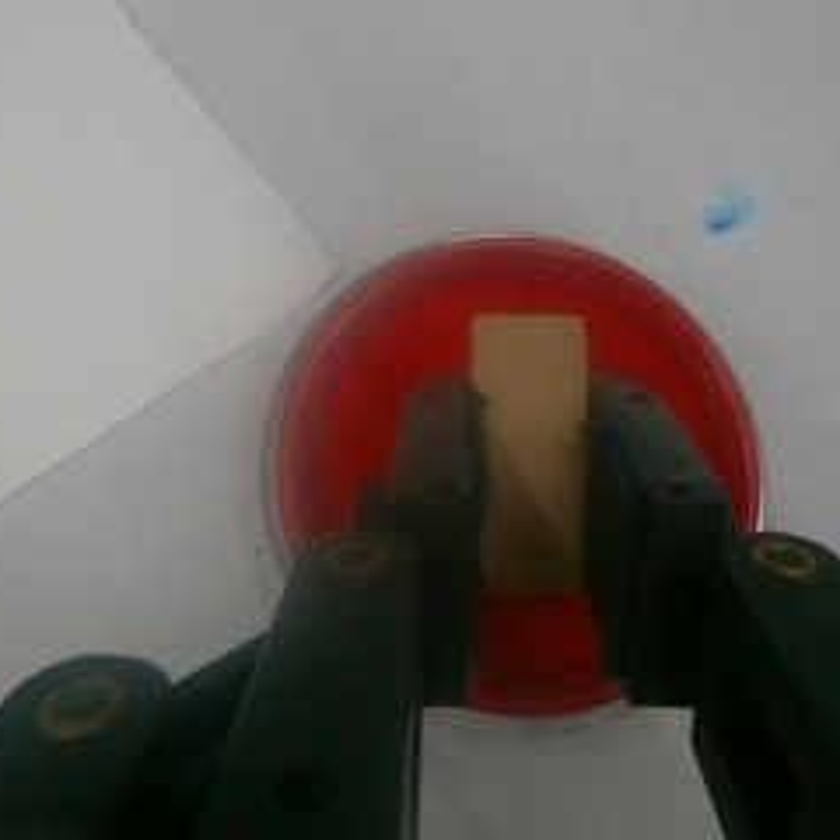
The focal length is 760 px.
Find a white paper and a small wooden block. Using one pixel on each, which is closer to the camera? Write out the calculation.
White paper: at (15, 243), depth ≈ 13.3 cm
Small wooden block: at (530, 358), depth ≈ 9.8 cm
Comparison: 9.8 < 13.3
Answer: small wooden block
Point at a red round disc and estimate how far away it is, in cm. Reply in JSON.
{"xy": [386, 341], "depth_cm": 12.2}
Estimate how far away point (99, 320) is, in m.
0.13
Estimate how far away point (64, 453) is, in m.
0.12
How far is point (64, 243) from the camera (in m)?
0.13
